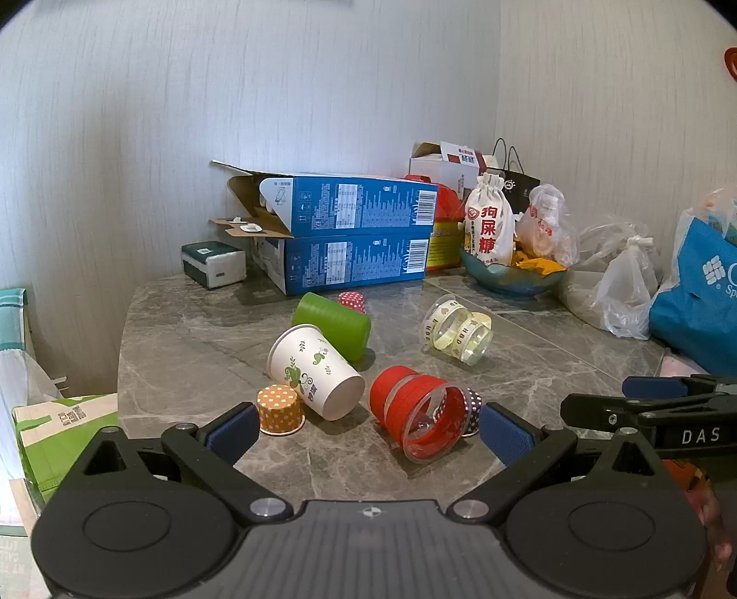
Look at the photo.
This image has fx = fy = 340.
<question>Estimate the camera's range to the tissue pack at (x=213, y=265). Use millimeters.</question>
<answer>around 579 mm</answer>
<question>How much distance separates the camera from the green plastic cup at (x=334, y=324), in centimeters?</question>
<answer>around 38.4 cm</answer>
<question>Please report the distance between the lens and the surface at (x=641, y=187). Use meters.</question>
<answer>around 0.667 m</answer>
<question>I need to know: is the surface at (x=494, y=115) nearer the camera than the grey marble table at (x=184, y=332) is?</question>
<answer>nope</answer>
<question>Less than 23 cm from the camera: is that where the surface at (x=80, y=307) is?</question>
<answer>nope</answer>
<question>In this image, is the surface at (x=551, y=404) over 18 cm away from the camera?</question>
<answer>yep</answer>
